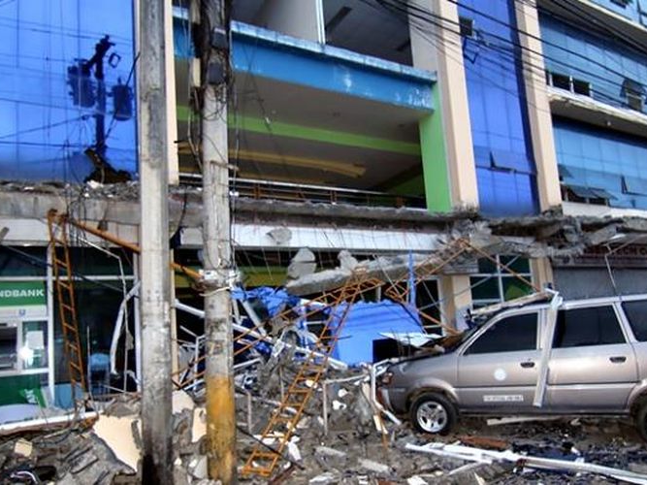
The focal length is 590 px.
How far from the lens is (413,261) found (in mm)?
13819

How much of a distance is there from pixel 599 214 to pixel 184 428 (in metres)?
17.3

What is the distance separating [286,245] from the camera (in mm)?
13183

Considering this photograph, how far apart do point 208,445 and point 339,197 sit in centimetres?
1313

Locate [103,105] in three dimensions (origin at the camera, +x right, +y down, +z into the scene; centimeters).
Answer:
(-436, -272, 1165)

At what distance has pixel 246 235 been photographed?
1264 centimetres

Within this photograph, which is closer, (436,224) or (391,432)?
(391,432)

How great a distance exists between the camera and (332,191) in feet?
53.1

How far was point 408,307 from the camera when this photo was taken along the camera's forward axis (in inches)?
505

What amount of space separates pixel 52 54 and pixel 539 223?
12994 millimetres

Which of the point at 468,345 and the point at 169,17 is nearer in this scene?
the point at 468,345

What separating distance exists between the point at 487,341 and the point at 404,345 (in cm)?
218

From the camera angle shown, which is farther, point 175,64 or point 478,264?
point 478,264

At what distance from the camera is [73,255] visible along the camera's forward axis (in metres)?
10.8

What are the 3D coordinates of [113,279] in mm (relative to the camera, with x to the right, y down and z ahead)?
(-4023, 717, 11290)

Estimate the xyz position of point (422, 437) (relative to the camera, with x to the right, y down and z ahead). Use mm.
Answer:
(1444, 2853, 8564)

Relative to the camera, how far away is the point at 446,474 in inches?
268

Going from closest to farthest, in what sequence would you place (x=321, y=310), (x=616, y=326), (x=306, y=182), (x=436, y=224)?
(x=616, y=326) → (x=321, y=310) → (x=436, y=224) → (x=306, y=182)

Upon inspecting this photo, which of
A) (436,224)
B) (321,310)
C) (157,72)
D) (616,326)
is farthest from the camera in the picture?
(436,224)

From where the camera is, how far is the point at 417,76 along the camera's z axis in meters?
16.4

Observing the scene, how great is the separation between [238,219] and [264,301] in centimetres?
185

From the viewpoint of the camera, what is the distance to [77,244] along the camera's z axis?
10.7 metres

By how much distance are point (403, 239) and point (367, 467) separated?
8570mm
